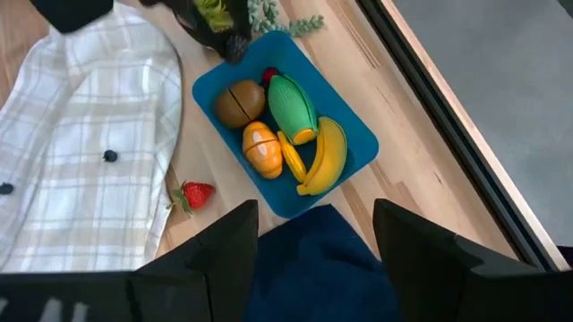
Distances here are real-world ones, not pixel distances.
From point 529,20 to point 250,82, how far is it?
1.600 m

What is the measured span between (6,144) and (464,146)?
22.94 inches

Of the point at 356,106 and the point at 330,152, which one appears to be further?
the point at 356,106

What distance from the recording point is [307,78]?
1.122 feet

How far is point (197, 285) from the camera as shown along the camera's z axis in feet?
0.178

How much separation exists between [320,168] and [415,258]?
248 mm

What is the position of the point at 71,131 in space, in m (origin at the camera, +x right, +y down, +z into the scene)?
(-0.275, -0.038, 0.359)

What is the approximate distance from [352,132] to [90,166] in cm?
31.5

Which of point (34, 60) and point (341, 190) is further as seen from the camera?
point (34, 60)

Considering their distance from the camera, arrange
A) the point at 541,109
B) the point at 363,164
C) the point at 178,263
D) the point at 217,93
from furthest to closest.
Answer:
1. the point at 541,109
2. the point at 217,93
3. the point at 363,164
4. the point at 178,263

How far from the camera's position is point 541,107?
1.220 meters

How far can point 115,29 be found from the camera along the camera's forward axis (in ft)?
1.241

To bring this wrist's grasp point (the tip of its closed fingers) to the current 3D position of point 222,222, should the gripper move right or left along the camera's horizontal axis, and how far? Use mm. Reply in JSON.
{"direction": "left", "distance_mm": 31}

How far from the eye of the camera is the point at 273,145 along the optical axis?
334 mm

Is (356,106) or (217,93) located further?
(356,106)

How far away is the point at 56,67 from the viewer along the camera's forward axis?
39.8 centimetres

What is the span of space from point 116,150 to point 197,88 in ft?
0.425

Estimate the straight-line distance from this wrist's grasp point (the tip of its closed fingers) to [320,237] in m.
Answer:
0.211

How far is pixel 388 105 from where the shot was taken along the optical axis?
14.64 inches

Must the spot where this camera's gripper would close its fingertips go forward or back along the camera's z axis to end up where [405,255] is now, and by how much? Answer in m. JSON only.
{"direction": "back", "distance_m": 0.028}

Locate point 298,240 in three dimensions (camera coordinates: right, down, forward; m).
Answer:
(0.007, 0.083, 0.307)

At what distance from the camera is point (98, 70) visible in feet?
1.227

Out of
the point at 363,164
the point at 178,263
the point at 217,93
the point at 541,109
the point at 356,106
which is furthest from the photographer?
the point at 541,109

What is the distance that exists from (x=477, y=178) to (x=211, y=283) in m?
0.354

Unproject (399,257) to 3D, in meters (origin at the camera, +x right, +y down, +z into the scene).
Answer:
(0.031, 0.028, 0.085)

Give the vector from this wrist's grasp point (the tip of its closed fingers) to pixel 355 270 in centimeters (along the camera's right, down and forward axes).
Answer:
(5.5, 9.4, 19.0)

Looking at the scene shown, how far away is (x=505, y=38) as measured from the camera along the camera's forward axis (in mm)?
1306
